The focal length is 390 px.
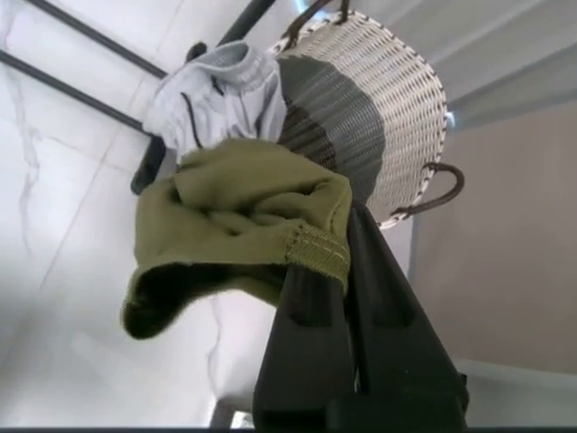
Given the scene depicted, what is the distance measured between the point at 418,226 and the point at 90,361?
3.366 ft

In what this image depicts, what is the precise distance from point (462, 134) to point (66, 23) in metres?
1.201

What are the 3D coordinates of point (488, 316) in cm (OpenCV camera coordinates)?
(54.9, 27.5, 104.1)

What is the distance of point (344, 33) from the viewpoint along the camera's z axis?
0.681 m

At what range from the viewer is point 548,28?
1.066 metres

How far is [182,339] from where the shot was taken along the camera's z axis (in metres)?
0.855

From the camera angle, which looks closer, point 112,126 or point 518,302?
point 112,126

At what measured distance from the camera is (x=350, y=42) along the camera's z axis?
0.710m

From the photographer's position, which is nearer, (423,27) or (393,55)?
(393,55)

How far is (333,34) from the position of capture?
68.1cm

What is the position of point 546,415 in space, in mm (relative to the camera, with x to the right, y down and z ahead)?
(678, 523, 985)

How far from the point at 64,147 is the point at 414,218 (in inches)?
41.48

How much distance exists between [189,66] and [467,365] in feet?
3.318

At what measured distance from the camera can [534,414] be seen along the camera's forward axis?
1017mm

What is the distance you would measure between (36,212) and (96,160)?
0.151 meters

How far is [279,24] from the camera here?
3.773 feet

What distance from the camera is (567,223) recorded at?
97.3 cm

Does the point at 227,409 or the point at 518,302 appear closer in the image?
the point at 227,409

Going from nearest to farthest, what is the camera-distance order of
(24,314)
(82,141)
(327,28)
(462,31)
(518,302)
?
(327,28) < (24,314) < (82,141) < (518,302) < (462,31)

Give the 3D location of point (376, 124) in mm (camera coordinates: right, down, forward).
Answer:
(202, -209, 878)

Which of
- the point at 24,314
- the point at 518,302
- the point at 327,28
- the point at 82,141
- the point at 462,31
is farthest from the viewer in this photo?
the point at 462,31

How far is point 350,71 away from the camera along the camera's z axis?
0.794 m

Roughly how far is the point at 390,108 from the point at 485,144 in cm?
58.7
